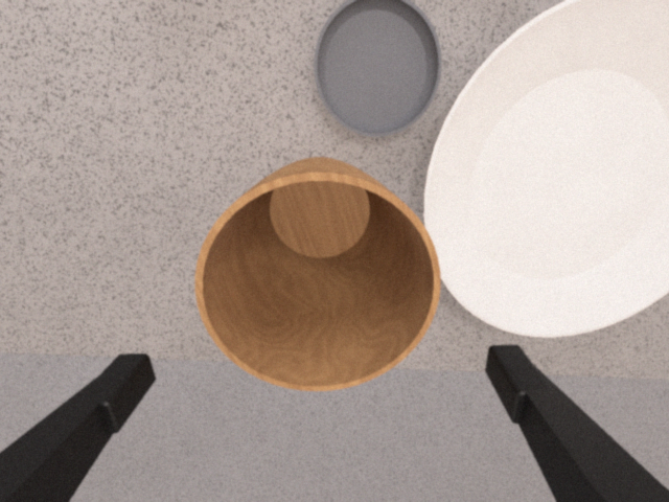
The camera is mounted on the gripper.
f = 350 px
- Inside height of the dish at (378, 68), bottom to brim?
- Around 0.9 cm.
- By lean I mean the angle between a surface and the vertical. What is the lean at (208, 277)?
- Around 1°.
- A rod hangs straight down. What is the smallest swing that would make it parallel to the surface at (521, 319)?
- Around 56°.
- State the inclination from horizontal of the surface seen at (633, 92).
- Around 0°.
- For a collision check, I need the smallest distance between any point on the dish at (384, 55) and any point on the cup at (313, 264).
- Around 2.0 cm.
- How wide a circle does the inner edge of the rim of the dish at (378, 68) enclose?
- Around 7.5 cm.
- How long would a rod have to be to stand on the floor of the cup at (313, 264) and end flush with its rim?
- Around 12.5 cm.
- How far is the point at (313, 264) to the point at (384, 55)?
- Around 14.5 cm.
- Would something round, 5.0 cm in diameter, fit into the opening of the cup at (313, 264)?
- Yes.
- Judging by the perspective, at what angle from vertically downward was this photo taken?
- Around 21°.
